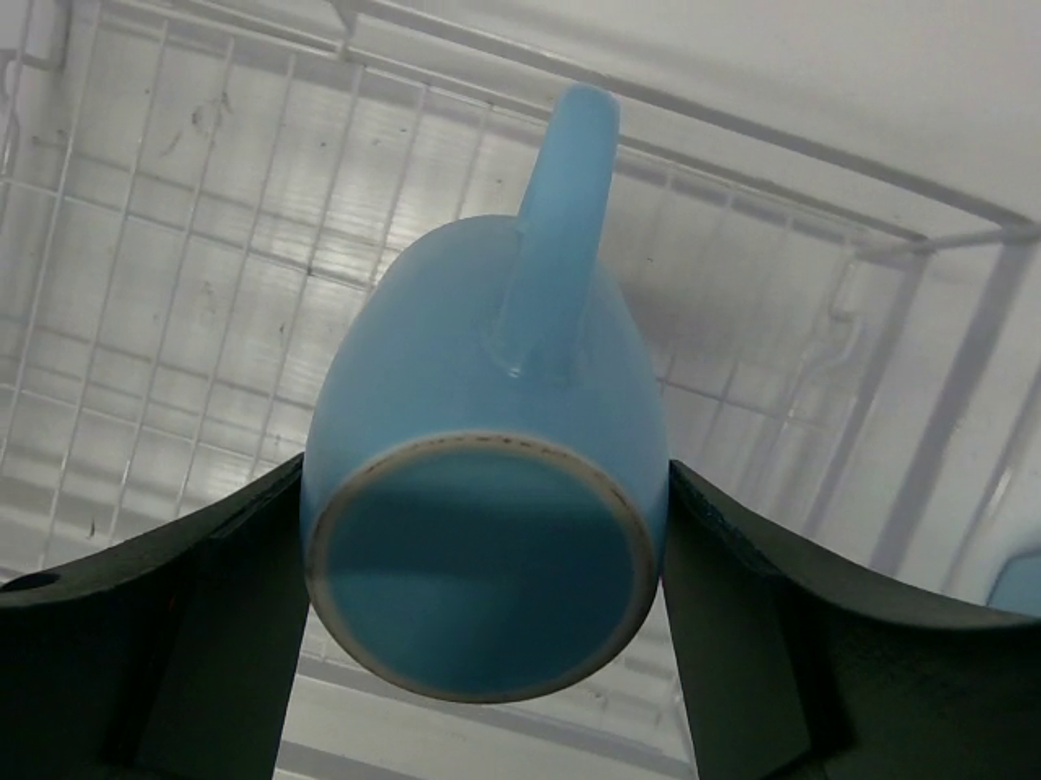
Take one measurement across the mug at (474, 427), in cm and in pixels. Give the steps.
True span ≈ 9.9 cm
Endpoints: (444, 226), (515, 700)
Span in pixels = √((515 - 444)² + (700 - 226)²) = 479 px
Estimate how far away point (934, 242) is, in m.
0.305
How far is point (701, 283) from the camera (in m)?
0.308
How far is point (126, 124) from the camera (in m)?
0.298
